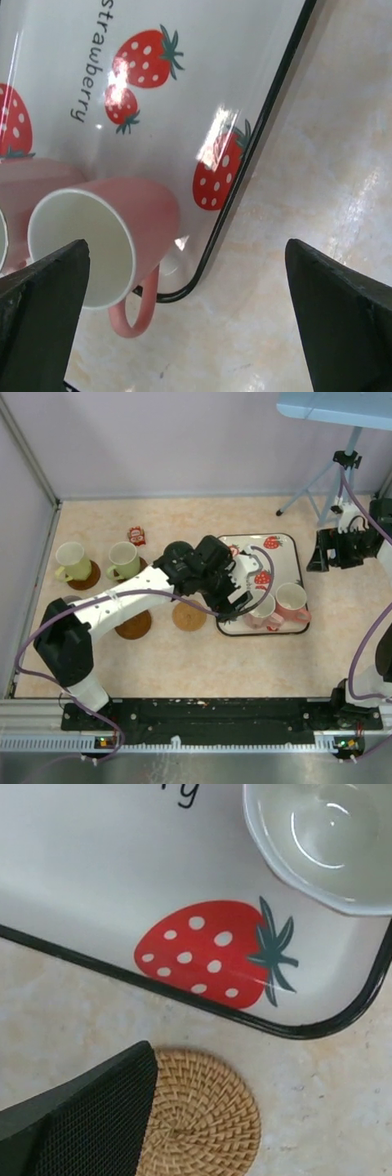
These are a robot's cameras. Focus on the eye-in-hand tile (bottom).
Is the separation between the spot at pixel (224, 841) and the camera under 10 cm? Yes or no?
no
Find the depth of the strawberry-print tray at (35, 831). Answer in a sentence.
The estimated depth of the strawberry-print tray at (35, 831) from the camera is 27.9 cm.
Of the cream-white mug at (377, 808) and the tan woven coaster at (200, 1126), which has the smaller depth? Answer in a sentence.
Depth-wise, of the cream-white mug at (377, 808) and the tan woven coaster at (200, 1126), the nearer is the cream-white mug.
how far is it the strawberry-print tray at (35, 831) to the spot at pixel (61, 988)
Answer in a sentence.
A string stretched from the strawberry-print tray at (35, 831) to the spot at pixel (61, 988) would measure 8.4 cm.
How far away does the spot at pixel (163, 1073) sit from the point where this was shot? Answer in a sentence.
The distance from the camera to the spot at pixel (163, 1073) is 29.0 cm.
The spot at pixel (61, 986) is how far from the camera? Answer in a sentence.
The spot at pixel (61, 986) has a depth from the camera of 29.5 cm.
